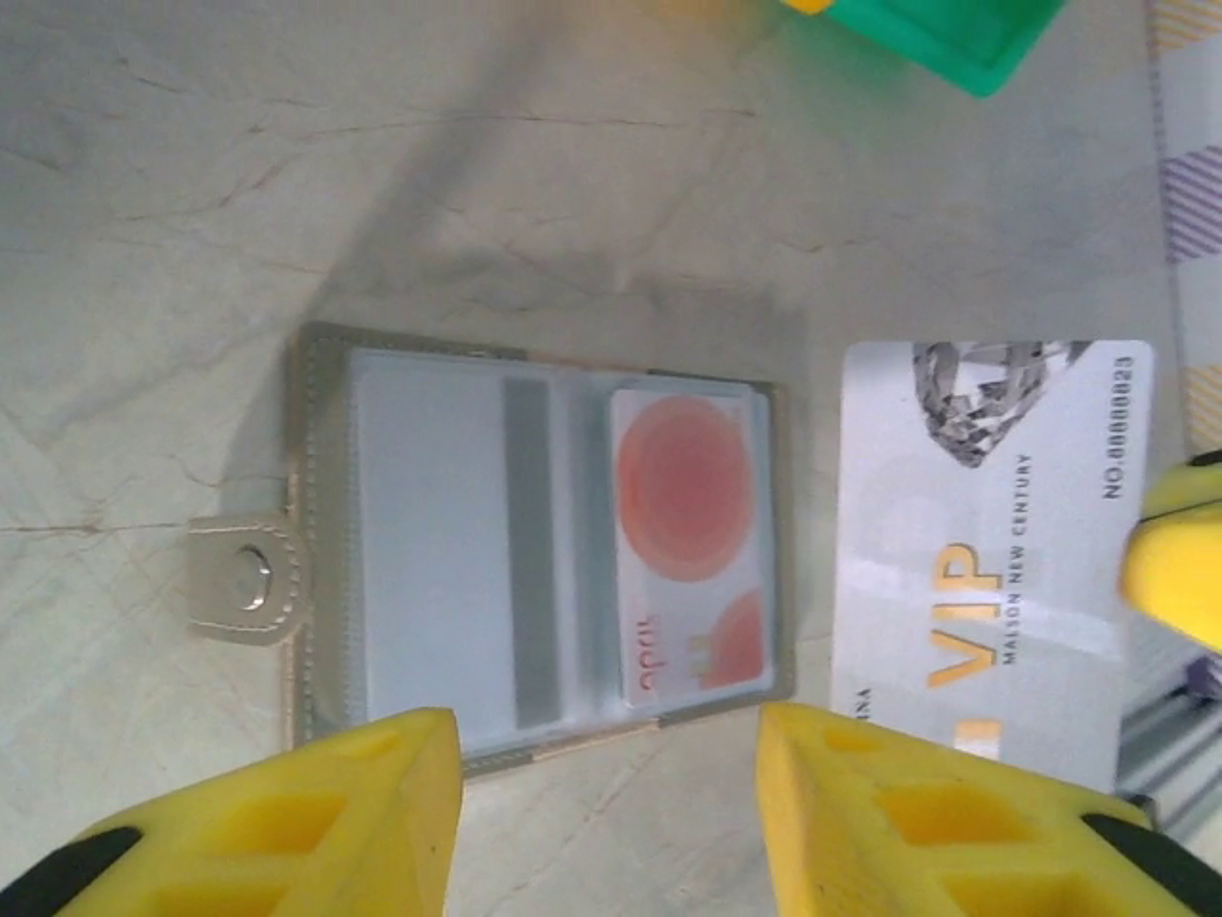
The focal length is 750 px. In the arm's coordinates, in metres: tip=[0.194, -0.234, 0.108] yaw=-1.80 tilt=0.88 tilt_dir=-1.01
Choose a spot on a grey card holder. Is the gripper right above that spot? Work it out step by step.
Grey card holder: at (430, 545)
Spot straight below the gripper: (341, 667)
Offset right in the picture ≈ 0.020 m
Offset up in the picture ≈ 0.026 m
Picture right, in the arm's axes = (cos(yaw), sin(yaw)) = (cos(-1.80), sin(-1.80)) = (-0.227, -0.974)
Picture up, in the arm's axes = (-sin(yaw), cos(yaw)) = (0.974, -0.227)
Move = offset right × picture right + offset up × picture up = 0.020 × (-0.227, -0.974) + 0.026 × (0.974, -0.227) = (0.021, -0.025) m
Target = tip + move = (0.194, -0.234) + (0.021, -0.025) = (0.215, -0.259) m
Length of the move = √(0.021² + (-0.025)²) = 0.033 m
Lined up (within 0.02 m)? 0.033 ≥ 0.02, so no
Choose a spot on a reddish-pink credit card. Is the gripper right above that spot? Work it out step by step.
Reddish-pink credit card: at (692, 545)
Spot straight below the gripper: (341, 667)
Offset right in the picture ≈ 0.098 m
Offset up in the picture ≈ 0.026 m
Picture right, in the arm's axes = (cos(yaw), sin(yaw)) = (cos(-1.80), sin(-1.80)) = (-0.227, -0.974)
Picture up, in the arm's axes = (-sin(yaw), cos(yaw)) = (0.974, -0.227)
Move = offset right × picture right + offset up × picture up = 0.098 × (-0.227, -0.974) + 0.026 × (0.974, -0.227) = (0.003, -0.101) m
Target = tip + move = (0.194, -0.234) + (0.003, -0.101) = (0.197, -0.335) m
Length of the move = √(0.003² + (-0.101)²) = 0.101 m
Lined up (within 0.02 m)? 0.101 ≥ 0.02, so no
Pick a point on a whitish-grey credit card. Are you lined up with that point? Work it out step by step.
Whitish-grey credit card: at (984, 556)
Spot straight below the gripper: (341, 667)
Offset right in the picture ≈ 0.079 m
Offset up in the picture ≈ 0.023 m
Picture right, in the arm's axes = (cos(yaw), sin(yaw)) = (cos(-1.80), sin(-1.80)) = (-0.227, -0.974)
Picture up, in the arm's axes = (-sin(yaw), cos(yaw)) = (0.974, -0.227)
Move = offset right × picture right + offset up × picture up = 0.079 × (-0.227, -0.974) + 0.023 × (0.974, -0.227) = (0.004, -0.082) m
Target = tip + move = (0.194, -0.234) + (0.004, -0.082) = (0.198, -0.316) m
Length of the move = √(0.004² + (-0.082)²) = 0.082 m
Lined up (within 0.02 m)? 0.082 ≥ 0.02, so no
